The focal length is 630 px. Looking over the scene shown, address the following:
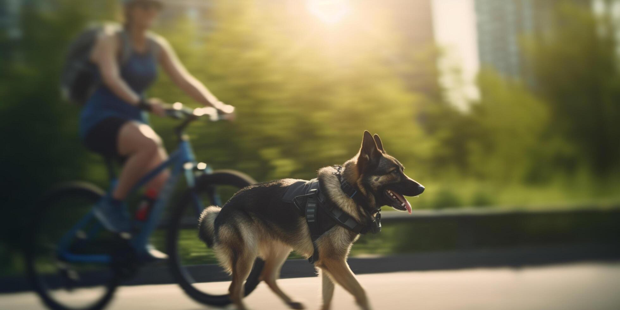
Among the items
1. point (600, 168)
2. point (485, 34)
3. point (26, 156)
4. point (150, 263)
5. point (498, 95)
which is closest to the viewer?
point (150, 263)

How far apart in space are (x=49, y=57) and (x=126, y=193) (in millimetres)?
3823

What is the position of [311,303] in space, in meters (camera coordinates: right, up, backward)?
(0.01, -0.85, -3.61)

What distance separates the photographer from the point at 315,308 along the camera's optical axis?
358cm

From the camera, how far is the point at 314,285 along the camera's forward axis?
11.3 feet

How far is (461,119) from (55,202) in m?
5.15

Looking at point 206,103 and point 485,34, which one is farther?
point 485,34

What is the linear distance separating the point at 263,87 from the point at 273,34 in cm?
100

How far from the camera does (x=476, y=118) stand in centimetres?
847

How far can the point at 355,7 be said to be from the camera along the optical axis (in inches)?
290

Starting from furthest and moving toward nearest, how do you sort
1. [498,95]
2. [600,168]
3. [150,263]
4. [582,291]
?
[600,168] → [498,95] → [582,291] → [150,263]

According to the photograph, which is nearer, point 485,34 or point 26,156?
point 26,156

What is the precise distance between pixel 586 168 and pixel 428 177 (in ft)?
28.2

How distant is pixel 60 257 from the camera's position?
450cm

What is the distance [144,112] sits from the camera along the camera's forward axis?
4.60 m

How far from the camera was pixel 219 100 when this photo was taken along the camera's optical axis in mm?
6797

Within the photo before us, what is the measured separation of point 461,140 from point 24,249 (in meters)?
5.33

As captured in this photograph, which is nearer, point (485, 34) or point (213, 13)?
point (213, 13)

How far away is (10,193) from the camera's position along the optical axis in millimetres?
7102

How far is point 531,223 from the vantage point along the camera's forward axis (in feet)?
29.9

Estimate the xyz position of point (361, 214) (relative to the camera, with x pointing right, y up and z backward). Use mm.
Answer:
(247, -288, -3047)

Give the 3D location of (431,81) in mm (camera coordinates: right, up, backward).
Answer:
(1639, 987, -8555)

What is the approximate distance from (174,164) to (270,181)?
112 cm
